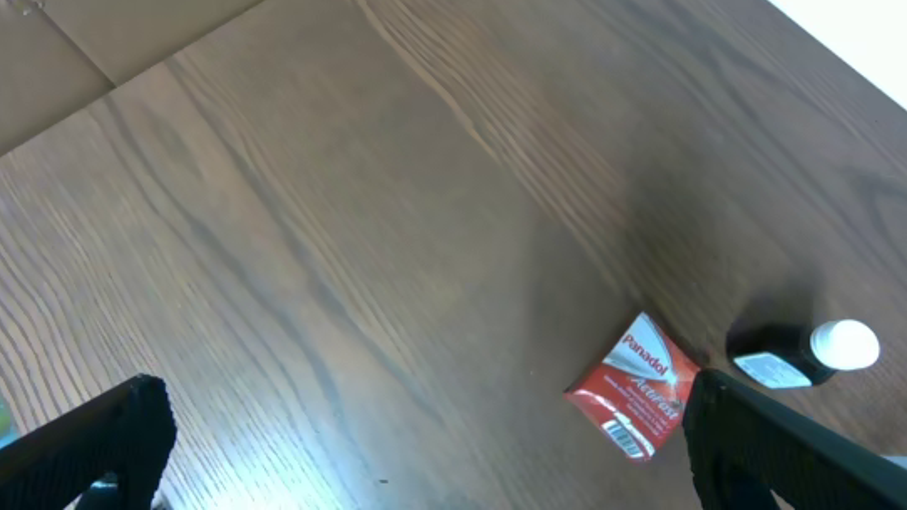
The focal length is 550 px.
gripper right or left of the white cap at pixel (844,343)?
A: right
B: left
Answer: B
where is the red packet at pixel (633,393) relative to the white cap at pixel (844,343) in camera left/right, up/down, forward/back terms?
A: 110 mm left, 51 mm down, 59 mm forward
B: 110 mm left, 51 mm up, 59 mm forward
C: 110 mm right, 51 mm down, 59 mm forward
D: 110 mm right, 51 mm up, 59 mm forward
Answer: A
